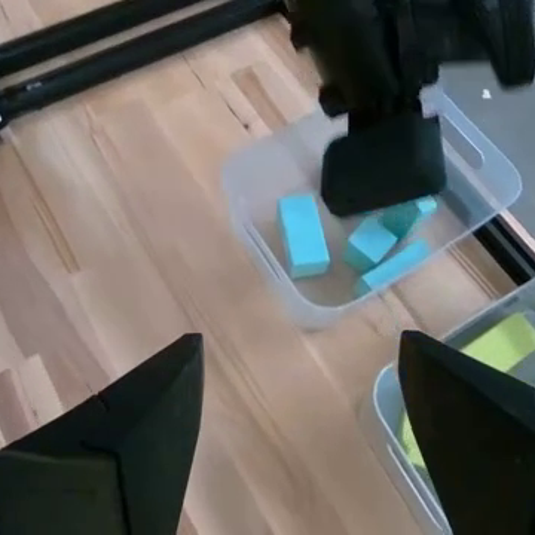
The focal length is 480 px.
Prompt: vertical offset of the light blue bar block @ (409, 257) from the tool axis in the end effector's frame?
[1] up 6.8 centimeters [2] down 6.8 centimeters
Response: 2

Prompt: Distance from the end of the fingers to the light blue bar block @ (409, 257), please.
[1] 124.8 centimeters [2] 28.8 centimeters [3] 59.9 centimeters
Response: 2

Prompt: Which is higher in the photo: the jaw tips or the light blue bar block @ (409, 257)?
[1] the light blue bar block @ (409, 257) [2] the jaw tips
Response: 1

